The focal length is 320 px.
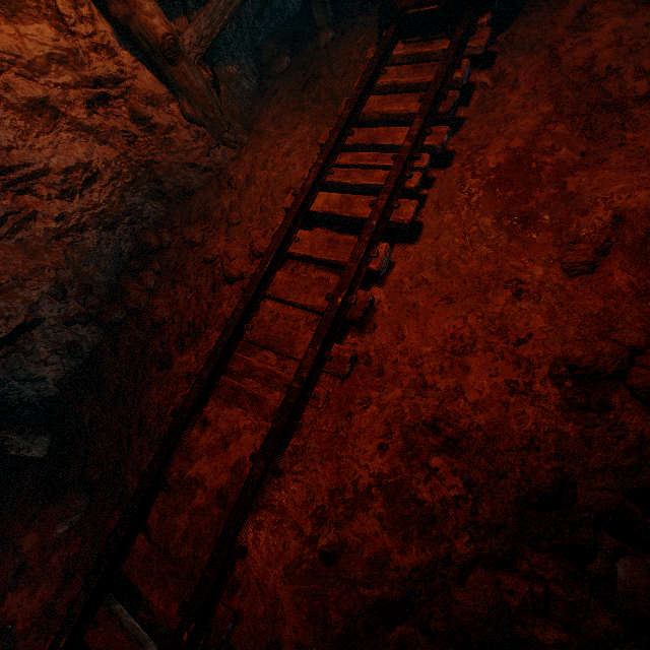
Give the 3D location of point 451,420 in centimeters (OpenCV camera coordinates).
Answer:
(72, 55, 186)

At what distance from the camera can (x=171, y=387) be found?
2.53 m

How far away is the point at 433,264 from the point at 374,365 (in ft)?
2.95

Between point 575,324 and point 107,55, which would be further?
point 107,55

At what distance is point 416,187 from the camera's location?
2.50 metres

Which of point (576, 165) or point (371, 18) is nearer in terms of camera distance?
point (576, 165)

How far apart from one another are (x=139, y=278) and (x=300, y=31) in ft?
14.3

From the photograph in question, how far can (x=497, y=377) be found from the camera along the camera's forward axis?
1905mm

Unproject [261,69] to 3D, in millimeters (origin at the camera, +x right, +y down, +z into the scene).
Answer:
(-916, -3687, 4691)

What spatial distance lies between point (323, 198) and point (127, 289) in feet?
6.97

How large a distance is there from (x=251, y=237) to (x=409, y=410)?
7.07ft

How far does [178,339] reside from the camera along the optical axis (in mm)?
2793

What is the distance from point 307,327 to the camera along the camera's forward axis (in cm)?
238

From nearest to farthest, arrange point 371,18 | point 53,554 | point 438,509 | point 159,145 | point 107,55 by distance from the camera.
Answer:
1. point 438,509
2. point 53,554
3. point 107,55
4. point 159,145
5. point 371,18

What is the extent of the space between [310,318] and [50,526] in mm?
2493

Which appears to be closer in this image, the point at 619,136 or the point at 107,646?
the point at 107,646

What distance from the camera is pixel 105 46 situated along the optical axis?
2840mm

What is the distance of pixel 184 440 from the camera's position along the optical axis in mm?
2238

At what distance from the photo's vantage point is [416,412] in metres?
1.91

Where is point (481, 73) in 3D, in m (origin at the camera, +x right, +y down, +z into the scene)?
(1.51, -2.42, 3.12)

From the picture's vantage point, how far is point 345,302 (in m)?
2.25

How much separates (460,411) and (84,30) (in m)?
4.15

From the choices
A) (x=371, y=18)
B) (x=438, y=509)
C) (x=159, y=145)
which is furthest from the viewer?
(x=371, y=18)
